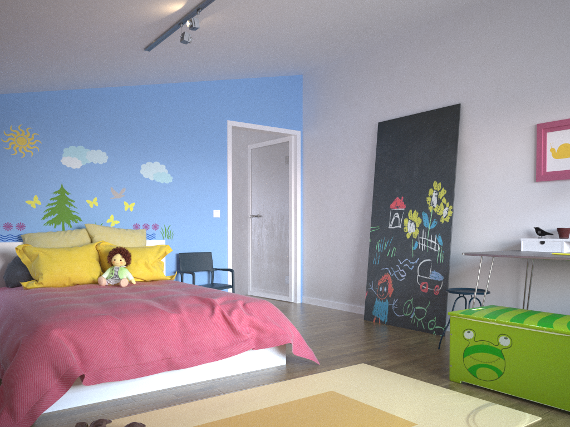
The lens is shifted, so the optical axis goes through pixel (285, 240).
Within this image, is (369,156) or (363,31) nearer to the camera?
(363,31)

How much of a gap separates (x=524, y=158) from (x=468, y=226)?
0.72 meters

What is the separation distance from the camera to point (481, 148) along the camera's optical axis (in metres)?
4.16

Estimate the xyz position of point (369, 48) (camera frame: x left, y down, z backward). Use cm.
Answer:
(-89, -203, -518)

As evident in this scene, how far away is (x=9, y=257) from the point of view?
4.16m

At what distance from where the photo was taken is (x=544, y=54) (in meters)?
3.73

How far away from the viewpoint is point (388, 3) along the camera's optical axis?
11.9 feet

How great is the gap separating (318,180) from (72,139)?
272 centimetres

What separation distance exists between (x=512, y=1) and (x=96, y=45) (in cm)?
320

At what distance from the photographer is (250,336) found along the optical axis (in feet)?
10.1

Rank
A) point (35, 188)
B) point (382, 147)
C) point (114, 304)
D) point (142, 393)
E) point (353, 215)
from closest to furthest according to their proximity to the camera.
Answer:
point (142, 393) → point (114, 304) → point (35, 188) → point (382, 147) → point (353, 215)

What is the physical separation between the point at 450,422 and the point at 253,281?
181 inches

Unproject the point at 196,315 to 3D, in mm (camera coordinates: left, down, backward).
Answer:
(534, 454, -2985)

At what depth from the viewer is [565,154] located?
3607mm

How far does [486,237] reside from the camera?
413cm

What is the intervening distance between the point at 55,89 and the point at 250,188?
115 inches

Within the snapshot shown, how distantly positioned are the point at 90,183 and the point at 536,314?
3.85 m

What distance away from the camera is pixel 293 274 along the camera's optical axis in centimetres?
614

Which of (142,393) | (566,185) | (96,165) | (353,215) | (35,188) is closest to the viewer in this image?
(142,393)

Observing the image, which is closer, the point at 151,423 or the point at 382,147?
the point at 151,423

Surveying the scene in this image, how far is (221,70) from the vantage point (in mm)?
4939

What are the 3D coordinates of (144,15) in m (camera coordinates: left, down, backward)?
(0.83, -1.34, -2.93)

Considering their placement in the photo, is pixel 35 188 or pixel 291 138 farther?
pixel 291 138
